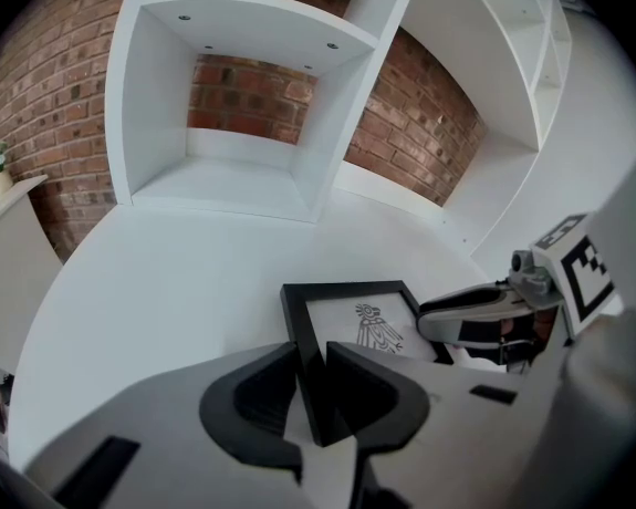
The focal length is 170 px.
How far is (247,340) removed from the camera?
10.2 cm

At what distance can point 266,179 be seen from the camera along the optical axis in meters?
0.303

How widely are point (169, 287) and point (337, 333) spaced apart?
0.466ft

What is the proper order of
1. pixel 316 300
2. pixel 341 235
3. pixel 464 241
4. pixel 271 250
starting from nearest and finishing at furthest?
pixel 316 300
pixel 271 250
pixel 341 235
pixel 464 241

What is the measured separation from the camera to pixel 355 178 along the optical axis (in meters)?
0.474

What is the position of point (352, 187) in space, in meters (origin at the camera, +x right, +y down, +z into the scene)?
(0.106, -0.206, 0.490)

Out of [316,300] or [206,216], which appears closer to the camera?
[316,300]

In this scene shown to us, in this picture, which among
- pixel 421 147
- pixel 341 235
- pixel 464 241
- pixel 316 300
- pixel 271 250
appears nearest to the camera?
pixel 316 300

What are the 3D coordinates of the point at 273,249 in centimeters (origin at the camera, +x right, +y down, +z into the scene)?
(-4.9, -0.6, 18.1)

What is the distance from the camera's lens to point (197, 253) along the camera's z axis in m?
0.138

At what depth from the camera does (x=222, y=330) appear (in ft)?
0.328

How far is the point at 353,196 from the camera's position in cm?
47.0

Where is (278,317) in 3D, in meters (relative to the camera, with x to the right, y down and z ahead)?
(-0.031, 0.049, 0.124)

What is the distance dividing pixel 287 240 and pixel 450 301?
204 millimetres

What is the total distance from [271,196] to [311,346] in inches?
8.96

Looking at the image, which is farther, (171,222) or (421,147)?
(421,147)

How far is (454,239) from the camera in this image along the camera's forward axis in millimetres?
631

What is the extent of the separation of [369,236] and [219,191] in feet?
0.854

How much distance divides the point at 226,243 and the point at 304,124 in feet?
1.072

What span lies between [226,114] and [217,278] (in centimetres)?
45.5

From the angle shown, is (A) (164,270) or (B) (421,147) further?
(B) (421,147)

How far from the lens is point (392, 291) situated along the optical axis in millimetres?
171

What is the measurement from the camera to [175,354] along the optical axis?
7.5 cm
